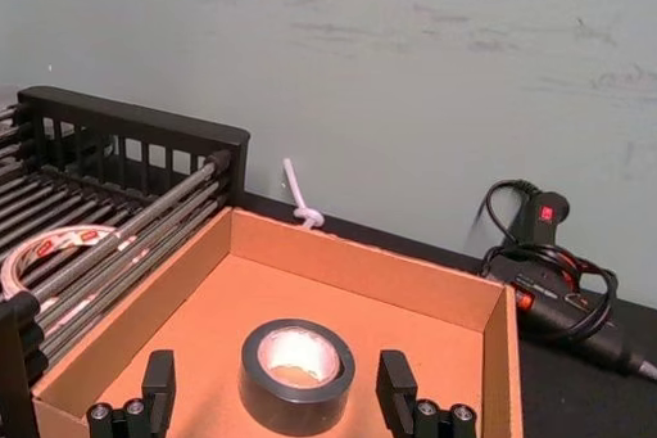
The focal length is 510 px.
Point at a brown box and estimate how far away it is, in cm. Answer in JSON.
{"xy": [252, 270], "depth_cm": 37.7}
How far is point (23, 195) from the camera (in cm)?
43.4
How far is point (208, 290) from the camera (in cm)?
35.0
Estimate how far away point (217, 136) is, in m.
0.378
